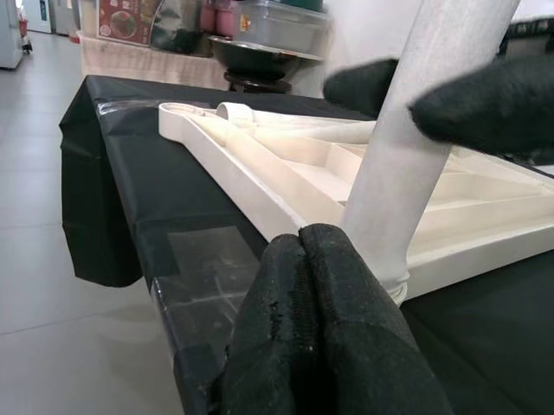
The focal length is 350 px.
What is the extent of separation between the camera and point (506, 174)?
17.42 inches

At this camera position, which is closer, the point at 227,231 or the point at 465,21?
the point at 465,21

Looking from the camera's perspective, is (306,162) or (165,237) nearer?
(165,237)

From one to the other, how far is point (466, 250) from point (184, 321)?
0.621 ft

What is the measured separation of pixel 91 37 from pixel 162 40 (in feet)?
0.685

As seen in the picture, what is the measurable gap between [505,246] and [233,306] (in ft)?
0.714

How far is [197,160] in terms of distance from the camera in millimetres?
364

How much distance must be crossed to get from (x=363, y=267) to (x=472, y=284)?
0.228 metres

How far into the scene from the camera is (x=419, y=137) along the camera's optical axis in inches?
5.70

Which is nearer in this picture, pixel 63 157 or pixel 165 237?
pixel 165 237

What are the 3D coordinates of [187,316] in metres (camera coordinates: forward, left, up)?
(0.182, 0.049, -0.058)

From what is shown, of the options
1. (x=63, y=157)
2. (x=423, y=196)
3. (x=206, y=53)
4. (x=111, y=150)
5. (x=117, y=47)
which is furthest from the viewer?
(x=206, y=53)

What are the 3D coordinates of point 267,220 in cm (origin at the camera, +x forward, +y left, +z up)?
(25.1, 1.0, -1.1)

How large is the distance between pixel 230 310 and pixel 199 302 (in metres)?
0.018

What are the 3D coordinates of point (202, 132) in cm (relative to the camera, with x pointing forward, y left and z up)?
(34.5, 7.8, 7.1)

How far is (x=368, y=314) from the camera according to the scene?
62mm

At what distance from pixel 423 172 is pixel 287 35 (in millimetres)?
1032

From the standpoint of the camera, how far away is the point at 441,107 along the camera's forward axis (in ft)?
0.377

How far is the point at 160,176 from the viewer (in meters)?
0.318

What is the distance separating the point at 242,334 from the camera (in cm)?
6.3

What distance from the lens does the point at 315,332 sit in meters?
0.062

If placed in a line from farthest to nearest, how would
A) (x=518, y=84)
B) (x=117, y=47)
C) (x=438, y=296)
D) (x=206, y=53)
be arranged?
(x=206, y=53) → (x=117, y=47) → (x=438, y=296) → (x=518, y=84)

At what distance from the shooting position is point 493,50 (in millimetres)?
131
